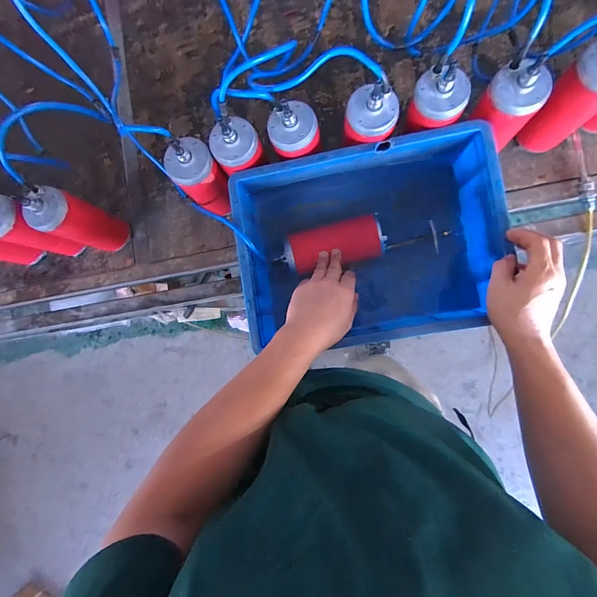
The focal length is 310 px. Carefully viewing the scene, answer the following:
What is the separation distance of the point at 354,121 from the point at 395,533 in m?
0.477

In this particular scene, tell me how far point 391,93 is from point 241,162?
0.779 feet

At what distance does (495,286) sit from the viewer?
0.404m

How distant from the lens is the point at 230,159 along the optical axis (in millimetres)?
466

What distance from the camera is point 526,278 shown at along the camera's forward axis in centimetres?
38.2

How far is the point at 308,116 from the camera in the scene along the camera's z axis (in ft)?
1.465

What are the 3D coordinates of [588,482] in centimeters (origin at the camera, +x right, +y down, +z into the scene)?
(29.5, 18.6, 31.9)

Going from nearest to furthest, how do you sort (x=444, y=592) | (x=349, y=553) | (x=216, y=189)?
(x=444, y=592) → (x=349, y=553) → (x=216, y=189)

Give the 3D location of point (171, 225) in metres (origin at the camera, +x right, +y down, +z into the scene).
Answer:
(-0.264, -0.153, 0.643)

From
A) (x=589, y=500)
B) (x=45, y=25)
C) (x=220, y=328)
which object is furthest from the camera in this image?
(x=220, y=328)

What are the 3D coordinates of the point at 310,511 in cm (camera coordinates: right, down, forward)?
(0.9, 15.3, 22.7)

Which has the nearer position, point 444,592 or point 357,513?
point 444,592

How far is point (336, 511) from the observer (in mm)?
226

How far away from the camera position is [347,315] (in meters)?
0.434

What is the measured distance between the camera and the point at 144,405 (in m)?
1.488

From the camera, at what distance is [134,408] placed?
4.889 feet

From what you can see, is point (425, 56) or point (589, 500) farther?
point (425, 56)

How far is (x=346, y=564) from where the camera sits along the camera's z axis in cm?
19.0

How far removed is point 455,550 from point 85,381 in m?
1.705

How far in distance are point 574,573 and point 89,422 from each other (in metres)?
1.786

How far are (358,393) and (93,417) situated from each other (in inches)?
61.19

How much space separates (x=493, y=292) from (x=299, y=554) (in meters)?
0.367

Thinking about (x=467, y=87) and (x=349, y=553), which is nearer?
(x=349, y=553)
